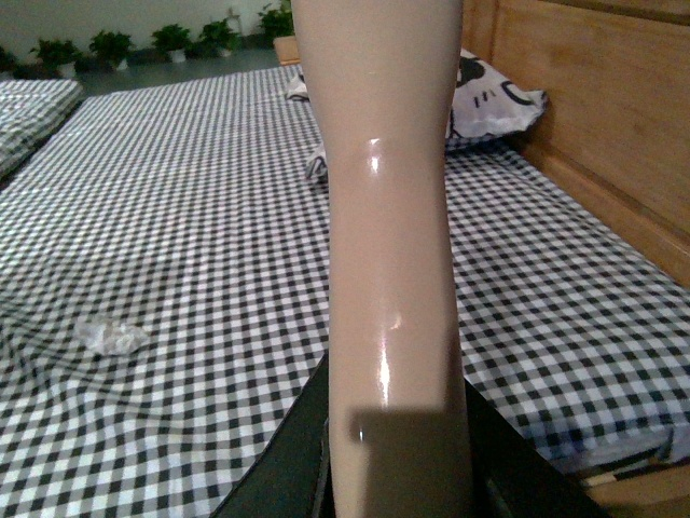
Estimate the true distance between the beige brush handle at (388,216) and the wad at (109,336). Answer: 540 millimetres
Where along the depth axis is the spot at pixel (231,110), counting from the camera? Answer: 1263 millimetres
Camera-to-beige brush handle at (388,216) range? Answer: 80 millimetres
